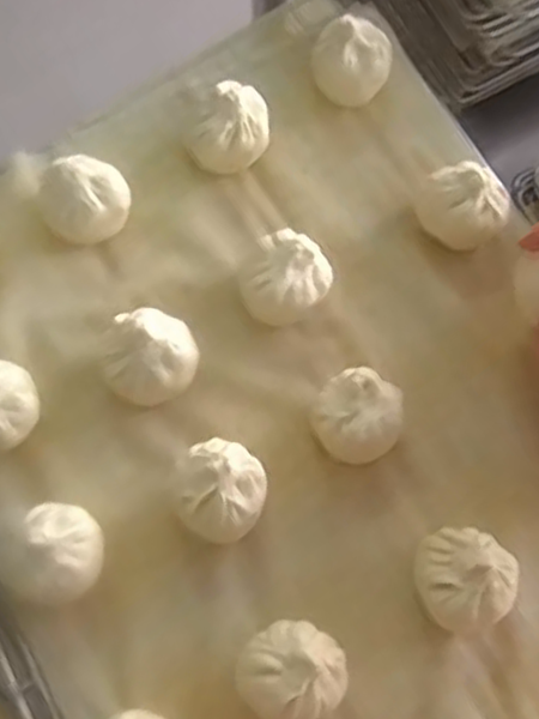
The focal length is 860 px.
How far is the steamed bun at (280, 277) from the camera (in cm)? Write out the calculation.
Edge pixels: (244, 306), (321, 248)
True size ≈ 5.8 cm
Apparent size = √((321 - 244)² + (306 - 248)²) = 96 px
Depth = focal length × true size / apparent size = 860 × 5.8 / 96 = 52.0 cm
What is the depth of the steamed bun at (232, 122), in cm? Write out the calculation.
Edge pixels: (227, 80), (227, 176)
True size ≈ 6.0 cm
Apparent size = 176 - 80 = 96 px
Depth = focal length × true size / apparent size = 860 × 6.0 / 96 = 53.8 cm
